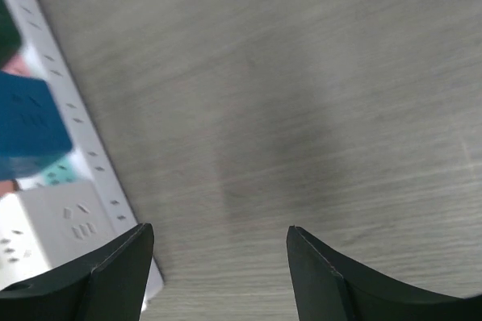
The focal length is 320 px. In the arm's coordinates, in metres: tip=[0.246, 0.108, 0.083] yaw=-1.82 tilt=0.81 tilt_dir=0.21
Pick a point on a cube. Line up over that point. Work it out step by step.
Cube: at (16, 133)
Spot straight below the gripper: (266, 203)
Offset right in the image: about -0.140 m
Offset up in the image: about 0.046 m
Image right, in the arm's axes = (cos(yaw), sin(yaw)) = (cos(-1.82), sin(-1.82)) = (-0.247, -0.969)
Image up, in the arm's axes = (-sin(yaw), cos(yaw)) = (0.969, -0.247)
Move = offset right * image right + offset up * image up = -0.140 * (-0.247, -0.969) + 0.046 * (0.969, -0.247) = (0.079, 0.124) m
New position = tip + move = (0.246, 0.108) + (0.079, 0.124) = (0.325, 0.232) m
Distance to move = sqrt(0.079^2 + 0.124^2) = 0.147 m
Lined up before the move (within 0.02 m)? 0.147 >= 0.02, so no
